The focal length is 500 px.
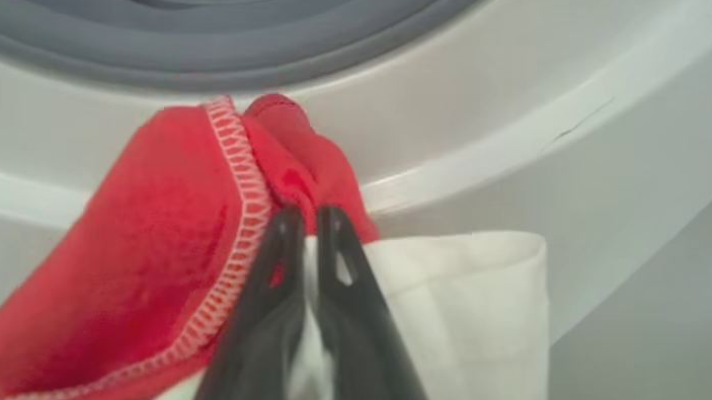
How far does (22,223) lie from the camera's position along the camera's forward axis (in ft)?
0.668

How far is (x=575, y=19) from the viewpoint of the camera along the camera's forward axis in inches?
7.49

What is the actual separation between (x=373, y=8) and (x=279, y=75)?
0.154 feet

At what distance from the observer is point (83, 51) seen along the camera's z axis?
185 millimetres

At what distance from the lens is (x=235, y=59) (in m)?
0.200

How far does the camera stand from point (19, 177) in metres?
0.201

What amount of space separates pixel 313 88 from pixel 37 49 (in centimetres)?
11.0

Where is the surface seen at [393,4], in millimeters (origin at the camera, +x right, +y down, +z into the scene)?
(15, -78, 195)

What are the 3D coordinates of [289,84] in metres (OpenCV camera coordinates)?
(-0.028, -0.049, 0.205)

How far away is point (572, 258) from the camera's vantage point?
0.269 m

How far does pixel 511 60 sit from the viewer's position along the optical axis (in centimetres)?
20.2

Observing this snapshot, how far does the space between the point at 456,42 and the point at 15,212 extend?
19.8cm

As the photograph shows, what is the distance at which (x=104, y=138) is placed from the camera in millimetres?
198

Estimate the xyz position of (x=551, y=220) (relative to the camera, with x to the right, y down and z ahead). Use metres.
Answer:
(0.092, 0.009, 0.245)

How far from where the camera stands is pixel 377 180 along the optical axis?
22.7 cm
